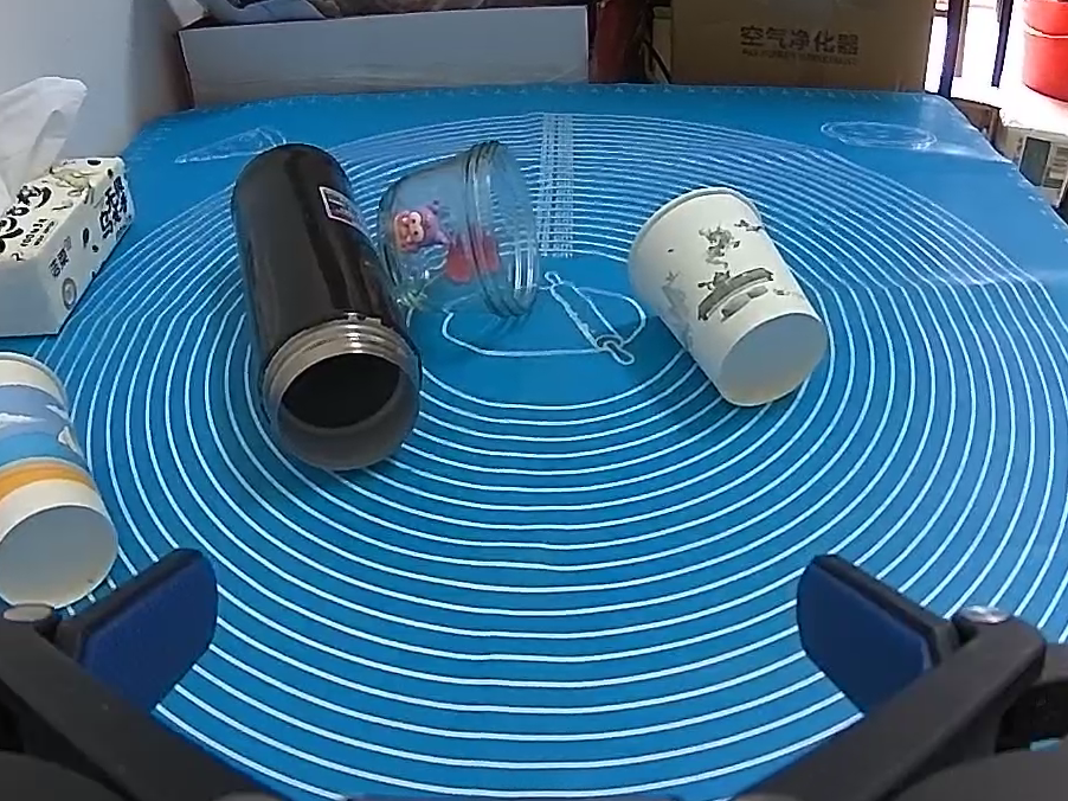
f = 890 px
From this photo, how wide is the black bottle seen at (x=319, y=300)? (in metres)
0.058m
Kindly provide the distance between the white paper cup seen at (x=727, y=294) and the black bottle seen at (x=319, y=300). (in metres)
0.160m
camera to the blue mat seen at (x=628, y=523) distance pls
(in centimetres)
31.5cm
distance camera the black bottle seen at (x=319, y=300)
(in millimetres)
334mm
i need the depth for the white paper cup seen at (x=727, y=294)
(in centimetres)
34.4cm
